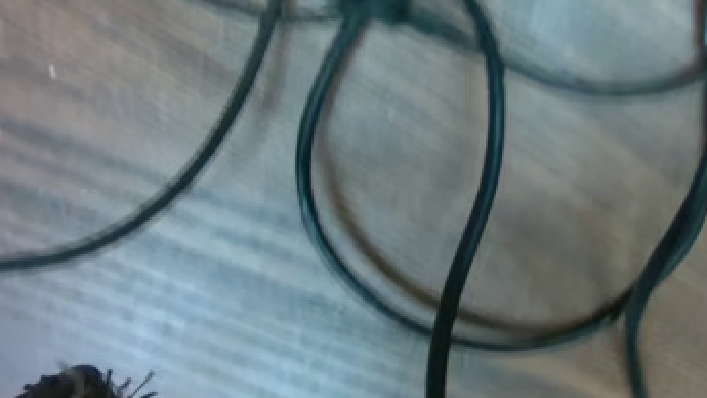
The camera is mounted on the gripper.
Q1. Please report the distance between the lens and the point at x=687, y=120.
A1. That's 205 millimeters.

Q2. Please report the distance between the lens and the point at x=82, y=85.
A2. That's 232 millimeters.

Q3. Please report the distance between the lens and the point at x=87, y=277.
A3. That's 250 millimeters.

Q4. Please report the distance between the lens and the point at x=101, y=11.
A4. That's 224 millimeters.

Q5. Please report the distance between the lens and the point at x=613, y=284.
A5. That's 222 millimeters.

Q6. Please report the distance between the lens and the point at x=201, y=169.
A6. That's 233 millimeters.

